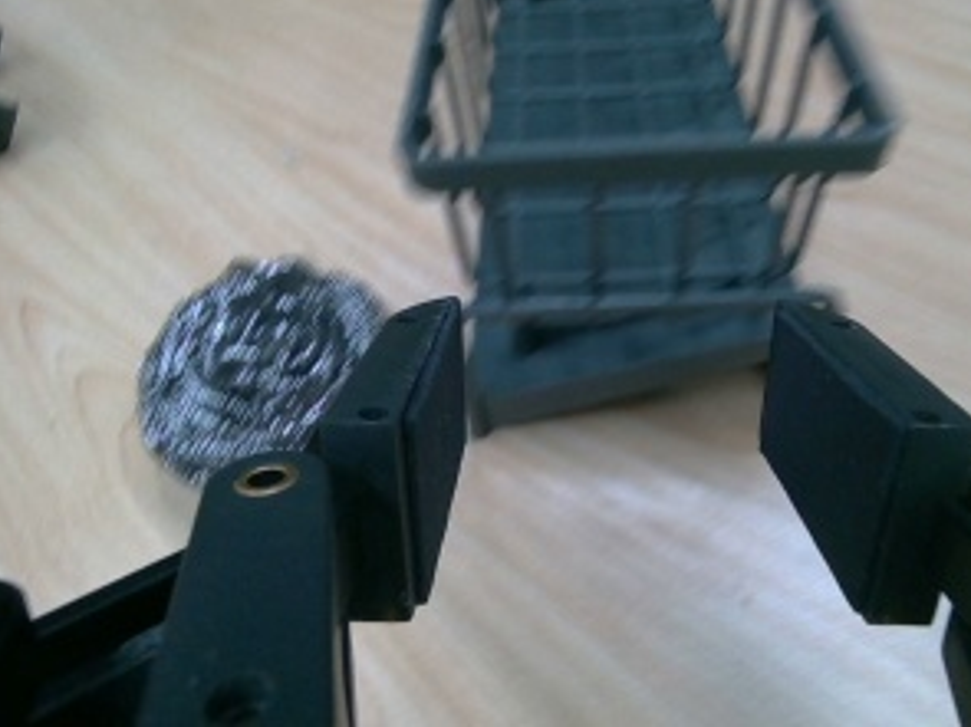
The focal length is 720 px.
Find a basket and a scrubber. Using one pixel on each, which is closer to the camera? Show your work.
Basket: pixel (636, 152), depth ~ 12.7 cm
Scrubber: pixel (248, 363), depth ~ 18.3 cm
Comparison: 12.7 < 18.3
Answer: basket
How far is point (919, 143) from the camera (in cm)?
27.9
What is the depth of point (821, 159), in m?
0.127
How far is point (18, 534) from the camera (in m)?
0.200
